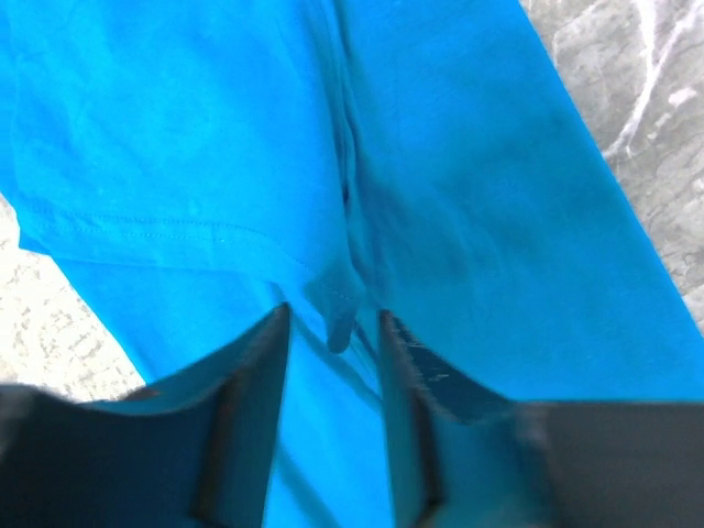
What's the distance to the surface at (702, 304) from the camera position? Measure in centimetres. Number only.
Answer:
17.3
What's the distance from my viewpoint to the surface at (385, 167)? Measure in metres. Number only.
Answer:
0.170
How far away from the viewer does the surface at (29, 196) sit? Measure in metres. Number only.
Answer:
0.189
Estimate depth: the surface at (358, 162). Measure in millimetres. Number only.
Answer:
170
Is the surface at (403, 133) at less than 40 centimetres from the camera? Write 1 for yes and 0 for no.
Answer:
1
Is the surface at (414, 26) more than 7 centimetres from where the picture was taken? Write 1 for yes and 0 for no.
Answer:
1
